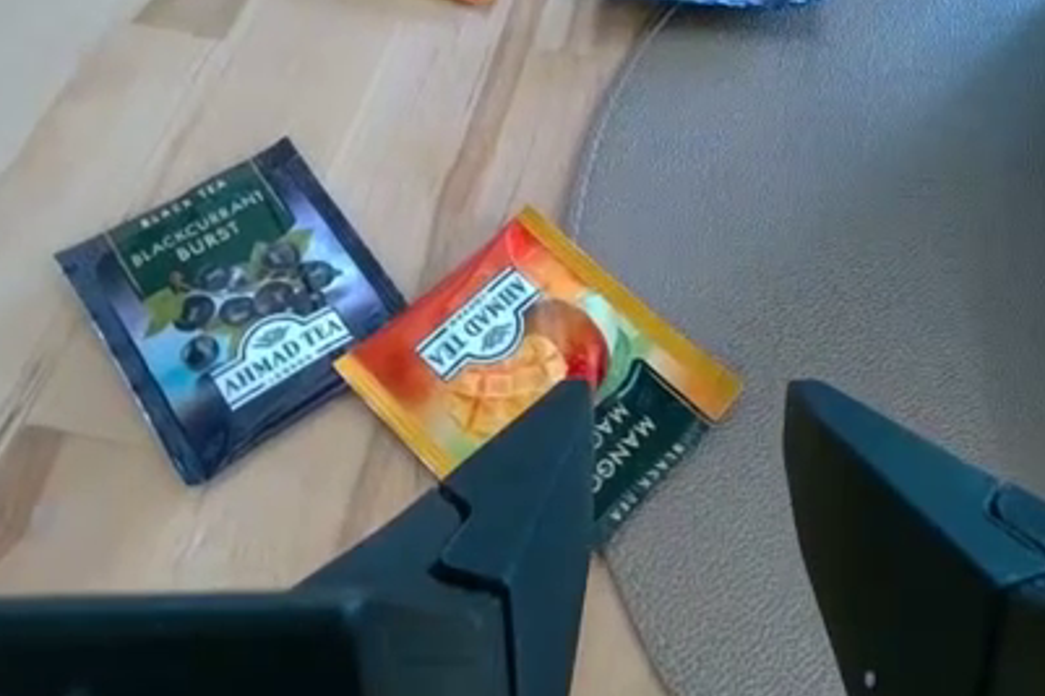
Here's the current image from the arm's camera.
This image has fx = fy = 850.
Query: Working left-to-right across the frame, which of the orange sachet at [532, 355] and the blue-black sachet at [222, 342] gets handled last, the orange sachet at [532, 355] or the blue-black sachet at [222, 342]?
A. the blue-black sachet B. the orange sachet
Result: B
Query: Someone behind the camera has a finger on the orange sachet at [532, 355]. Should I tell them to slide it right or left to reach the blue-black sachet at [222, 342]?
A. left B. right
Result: A
